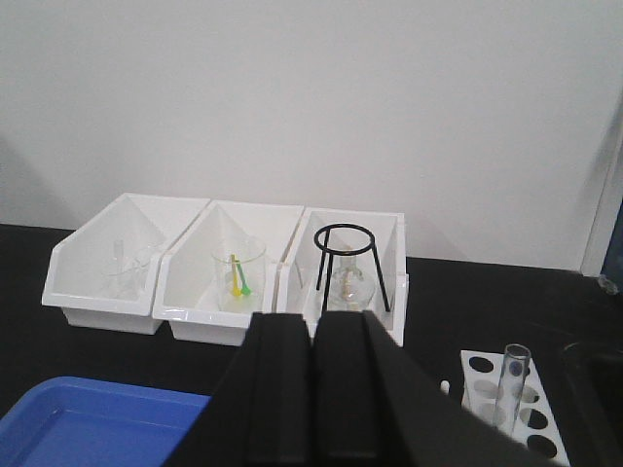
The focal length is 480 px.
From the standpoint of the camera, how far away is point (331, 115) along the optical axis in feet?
2.472

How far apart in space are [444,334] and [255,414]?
625mm

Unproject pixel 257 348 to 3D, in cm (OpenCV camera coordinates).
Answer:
(-1.1, 2.6, 9.8)

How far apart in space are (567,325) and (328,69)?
50.1 centimetres

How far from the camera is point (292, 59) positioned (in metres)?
0.727

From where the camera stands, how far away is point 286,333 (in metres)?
0.103

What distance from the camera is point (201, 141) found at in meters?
0.814

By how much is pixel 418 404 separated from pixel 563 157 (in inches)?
29.30

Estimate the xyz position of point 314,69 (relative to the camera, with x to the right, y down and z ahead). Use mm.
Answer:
(4, -228, 727)

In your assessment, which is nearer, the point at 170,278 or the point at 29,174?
the point at 170,278

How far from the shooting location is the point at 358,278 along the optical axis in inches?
26.52

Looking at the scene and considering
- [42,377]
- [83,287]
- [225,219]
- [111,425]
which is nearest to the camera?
[111,425]

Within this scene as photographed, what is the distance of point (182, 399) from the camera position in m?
0.521

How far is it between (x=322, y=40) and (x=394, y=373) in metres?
0.685

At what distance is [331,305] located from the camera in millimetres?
654

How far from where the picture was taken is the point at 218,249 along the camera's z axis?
30.50 inches

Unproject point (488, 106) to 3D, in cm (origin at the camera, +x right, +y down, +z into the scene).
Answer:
(25.7, -16.7, 70.6)

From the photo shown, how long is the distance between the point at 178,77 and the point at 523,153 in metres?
0.549

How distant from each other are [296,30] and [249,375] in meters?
0.691

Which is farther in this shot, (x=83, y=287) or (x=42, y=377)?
(x=83, y=287)

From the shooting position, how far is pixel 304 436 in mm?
73

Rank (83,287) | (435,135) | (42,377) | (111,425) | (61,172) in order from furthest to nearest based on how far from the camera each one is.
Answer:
(61,172) > (435,135) > (83,287) > (42,377) > (111,425)

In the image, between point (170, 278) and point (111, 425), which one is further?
point (170, 278)
